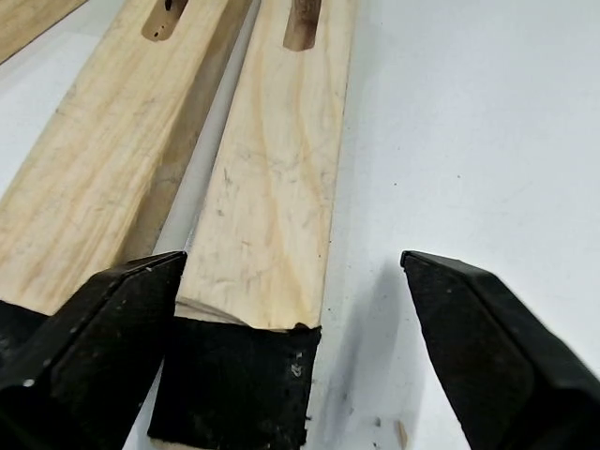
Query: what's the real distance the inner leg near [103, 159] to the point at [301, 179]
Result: Around 0.069 meters.
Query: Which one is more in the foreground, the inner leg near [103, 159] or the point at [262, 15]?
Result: Looks like the inner leg near [103, 159].
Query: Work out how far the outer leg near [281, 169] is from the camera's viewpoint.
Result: Approximately 0.100 meters.
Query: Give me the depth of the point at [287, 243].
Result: Around 0.089 meters.
